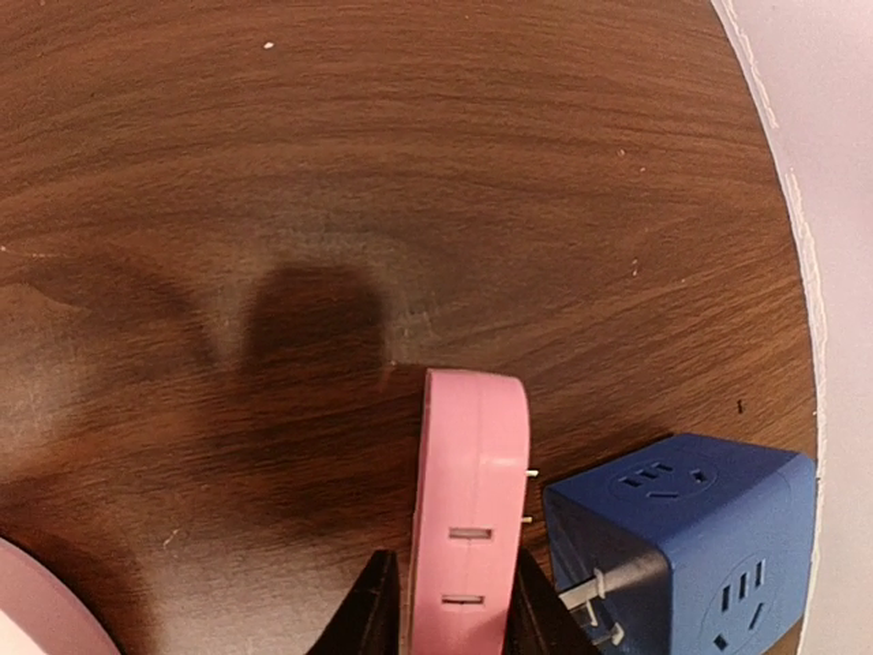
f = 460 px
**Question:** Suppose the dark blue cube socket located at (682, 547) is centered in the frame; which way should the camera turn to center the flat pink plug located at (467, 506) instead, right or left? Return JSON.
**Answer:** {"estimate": "left"}

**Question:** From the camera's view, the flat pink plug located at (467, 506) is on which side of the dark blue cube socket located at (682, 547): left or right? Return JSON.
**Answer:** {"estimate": "left"}

